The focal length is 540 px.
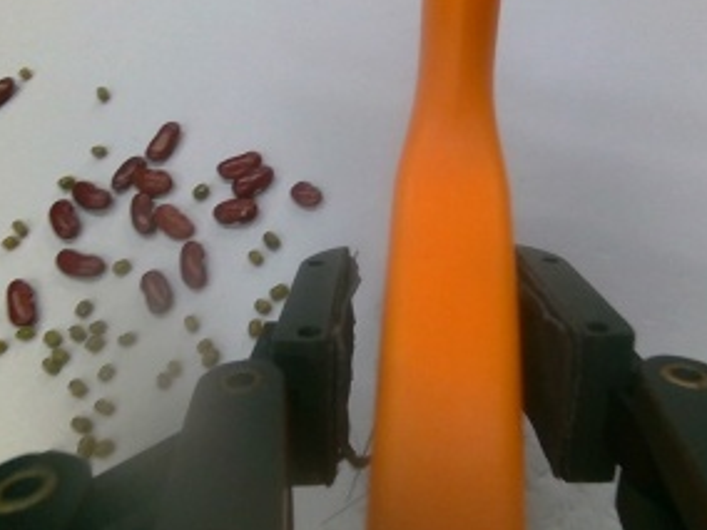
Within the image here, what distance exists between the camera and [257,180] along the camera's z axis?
0.18 m

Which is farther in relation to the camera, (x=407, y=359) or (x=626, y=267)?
(x=626, y=267)

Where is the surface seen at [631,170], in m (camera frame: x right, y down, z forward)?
(0.089, -0.030, 0.168)

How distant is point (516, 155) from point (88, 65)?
0.17m

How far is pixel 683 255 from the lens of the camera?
154mm

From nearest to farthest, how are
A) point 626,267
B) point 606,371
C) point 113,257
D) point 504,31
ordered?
point 606,371 < point 626,267 < point 113,257 < point 504,31

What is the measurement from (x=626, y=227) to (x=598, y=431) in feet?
0.35

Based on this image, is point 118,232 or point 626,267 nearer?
point 626,267

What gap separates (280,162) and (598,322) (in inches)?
5.29

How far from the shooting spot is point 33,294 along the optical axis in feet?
0.58

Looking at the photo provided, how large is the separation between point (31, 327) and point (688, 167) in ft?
0.69

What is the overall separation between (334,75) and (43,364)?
13.5 centimetres

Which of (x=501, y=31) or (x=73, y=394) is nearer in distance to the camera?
(x=73, y=394)

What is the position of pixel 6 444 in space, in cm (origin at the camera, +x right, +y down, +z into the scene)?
(-9.7, 5.0, 15.7)

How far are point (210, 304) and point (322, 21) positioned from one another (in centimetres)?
12.2

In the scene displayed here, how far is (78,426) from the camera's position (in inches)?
6.09

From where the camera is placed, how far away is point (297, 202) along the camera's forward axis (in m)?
0.18

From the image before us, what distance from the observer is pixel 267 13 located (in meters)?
0.22

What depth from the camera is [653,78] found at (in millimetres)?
181

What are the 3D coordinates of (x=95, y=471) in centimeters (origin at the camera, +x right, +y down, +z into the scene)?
(-6.9, 5.6, 15.0)

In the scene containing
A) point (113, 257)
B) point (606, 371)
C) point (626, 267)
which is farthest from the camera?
point (113, 257)

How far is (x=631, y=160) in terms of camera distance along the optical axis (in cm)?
16.9

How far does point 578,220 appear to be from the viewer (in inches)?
6.41
